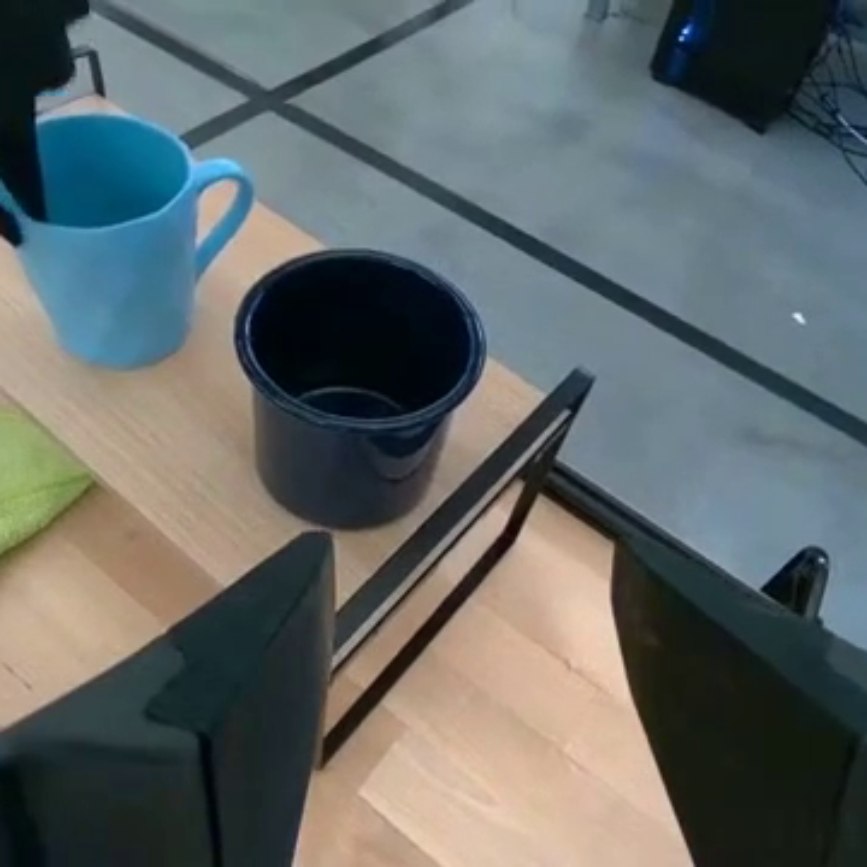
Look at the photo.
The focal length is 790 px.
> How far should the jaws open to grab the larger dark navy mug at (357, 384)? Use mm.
about 94 millimetres
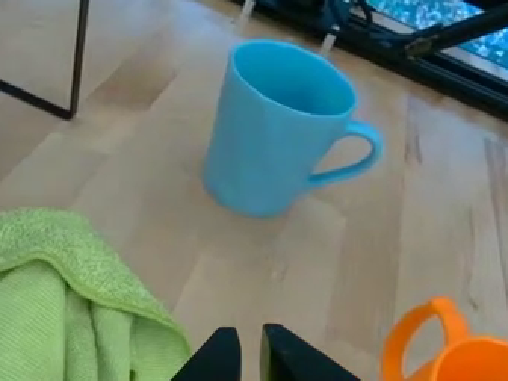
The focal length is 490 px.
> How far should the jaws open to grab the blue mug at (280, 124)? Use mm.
about 118 millimetres
